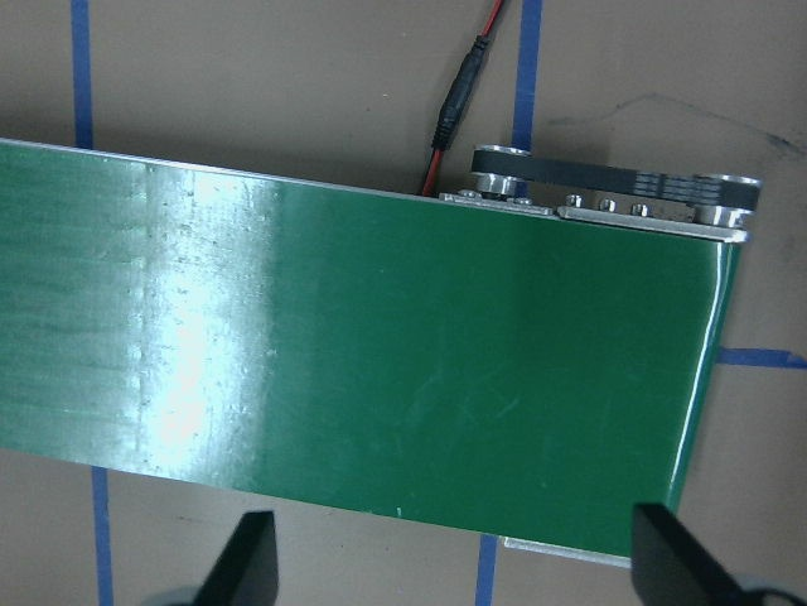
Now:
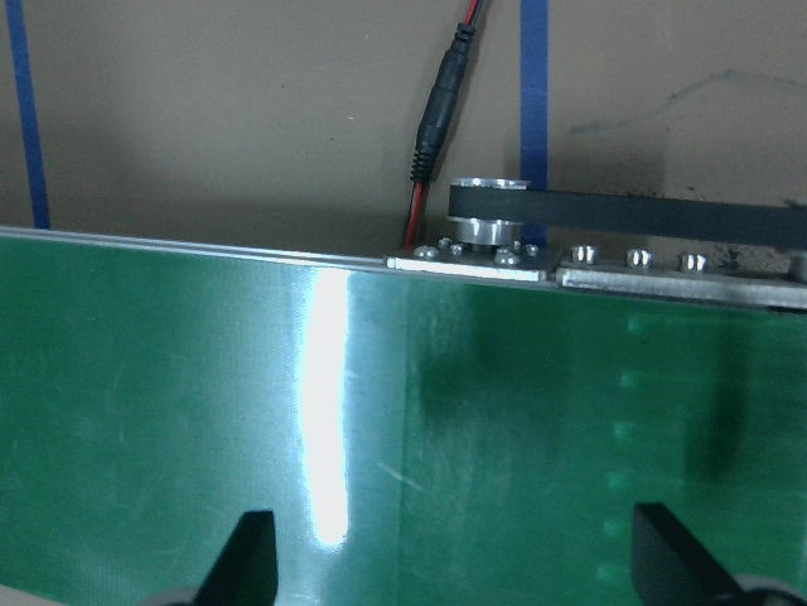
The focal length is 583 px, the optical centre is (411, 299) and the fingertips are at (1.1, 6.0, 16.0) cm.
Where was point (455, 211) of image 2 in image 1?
[479, 168]
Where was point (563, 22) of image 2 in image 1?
[549, 45]
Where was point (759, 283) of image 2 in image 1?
[678, 221]
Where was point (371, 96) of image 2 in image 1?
[404, 80]
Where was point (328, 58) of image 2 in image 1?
[371, 47]
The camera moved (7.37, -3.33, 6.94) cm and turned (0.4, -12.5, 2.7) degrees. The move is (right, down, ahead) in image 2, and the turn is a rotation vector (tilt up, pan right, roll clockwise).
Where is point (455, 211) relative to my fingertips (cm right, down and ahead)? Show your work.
Same point in image 1: (479, 168)
Lens distortion: small
Corrected for the turn = (479, 168) rotated by (-0.4, 12.5, -2.7) degrees = (607, 160)
Shift in x = 607 − 455 = 152 px
Pixels from centre = 607 − 411 = 196 px
Depth = (focal length × move right − pixels from centre × move ahead) ÷ shift = (583 × 7.37 − 196 × 6.94) ÷ 152 = (4296.71 − 1360.24) ÷ 152 = 2936.47 ÷ 152 = 19.3 cm
Right of the camera = (x − centre x) × depth ÷ focal length = (455 − 411) × 19.3 ÷ 583 = 1.5 cm
Down from the camera = (y − centre y) × depth ÷ focal length = (211 − 299) × 19.3 ÷ 583 = -2.9 cm
Offset = (right, down, depth) − fingertips = (1.5, -2.9, 19.3) − (1.1, 6.0, 16.0) = (0.4, -8.9, 3.3) cm
Between the fingers? no
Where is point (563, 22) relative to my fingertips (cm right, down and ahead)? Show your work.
Same point in image 1: (549, 45)
Lens distortion: small
Corrected for the turn = (549, 45) rotated by (-0.4, 12.5, -2.7) degrees = (679, 20)
Shift in x = 679 − 563 = 116 px
Pixels from centre = 679 − 411 = 268 px
Depth = (focal length × move right − pixels from centre × move ahead) ÷ shift = (583 × 7.37 − 268 × 6.94) ÷ 116 = (4296.71 − 1859.92) ÷ 116 = 2436.79 ÷ 116 = 21.0 cm
Right of the camera = (x − centre x) × depth ÷ focal length = (563 − 411) × 21.0 ÷ 583 = 5.5 cm
Down from the camera = (y − centre y) × depth ÷ focal length = (22 − 299) × 21.0 ÷ 583 = -10.0 cm
Offset = (right, down, depth) − fingertips = (5.5, -10.0, 21.0) − (1.1, 6.0, 16.0) = (4.4, -16.0, 5.0) cm
Between the fingers? no
